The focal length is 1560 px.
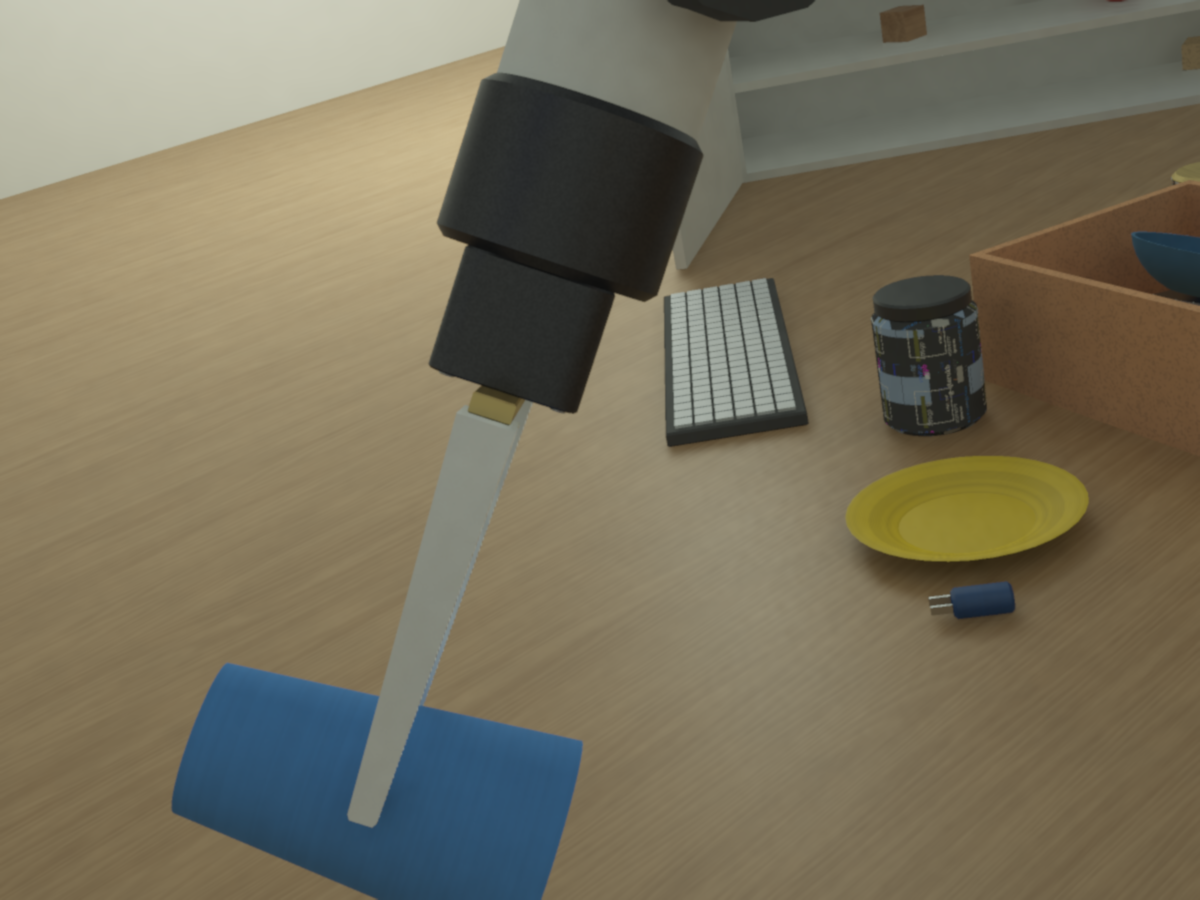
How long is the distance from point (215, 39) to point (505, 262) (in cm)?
361.4

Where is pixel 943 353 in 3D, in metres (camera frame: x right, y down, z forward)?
(0.287, -0.081, 1.304)

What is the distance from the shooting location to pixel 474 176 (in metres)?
0.44

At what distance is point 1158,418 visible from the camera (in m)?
1.24

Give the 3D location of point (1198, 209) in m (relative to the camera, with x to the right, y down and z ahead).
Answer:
(0.565, -0.227, 1.469)

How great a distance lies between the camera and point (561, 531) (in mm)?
1301

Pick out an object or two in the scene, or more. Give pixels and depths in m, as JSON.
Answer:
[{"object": "plate", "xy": [967, 508], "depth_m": 1.192}, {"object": "keyboard", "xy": [728, 364], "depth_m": 1.561}]

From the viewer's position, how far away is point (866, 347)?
61.93 inches

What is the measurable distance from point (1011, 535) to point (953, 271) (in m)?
0.67

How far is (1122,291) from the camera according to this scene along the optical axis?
1231 millimetres

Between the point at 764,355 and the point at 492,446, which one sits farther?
the point at 764,355

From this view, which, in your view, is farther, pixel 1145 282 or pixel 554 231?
pixel 1145 282

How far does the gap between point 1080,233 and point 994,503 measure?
36.5 cm

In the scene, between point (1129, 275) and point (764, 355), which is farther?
point (764, 355)

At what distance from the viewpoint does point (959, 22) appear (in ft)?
7.89

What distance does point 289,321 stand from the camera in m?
2.08

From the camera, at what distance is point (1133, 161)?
2032 millimetres

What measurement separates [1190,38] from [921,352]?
142.2 cm
